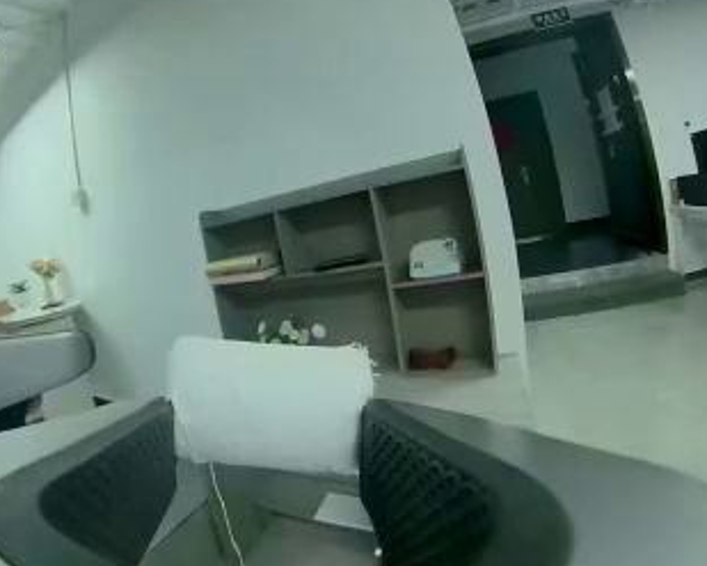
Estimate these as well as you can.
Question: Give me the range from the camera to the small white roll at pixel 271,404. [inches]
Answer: 4.3 in

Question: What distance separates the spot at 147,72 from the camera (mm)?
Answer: 1158 mm

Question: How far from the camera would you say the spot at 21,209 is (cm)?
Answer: 169.5 cm

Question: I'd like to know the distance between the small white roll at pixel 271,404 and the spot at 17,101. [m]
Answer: 3.068 m

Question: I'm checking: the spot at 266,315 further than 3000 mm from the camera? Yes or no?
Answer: No

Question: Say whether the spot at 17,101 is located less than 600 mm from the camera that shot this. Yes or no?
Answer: No

